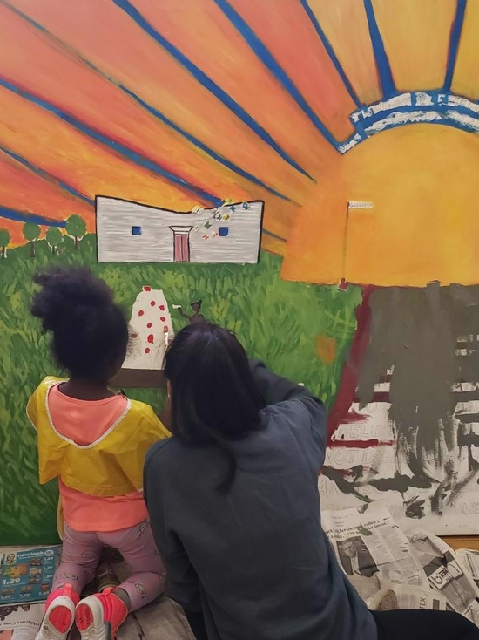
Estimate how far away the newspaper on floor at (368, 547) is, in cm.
145.1
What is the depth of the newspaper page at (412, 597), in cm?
133.1
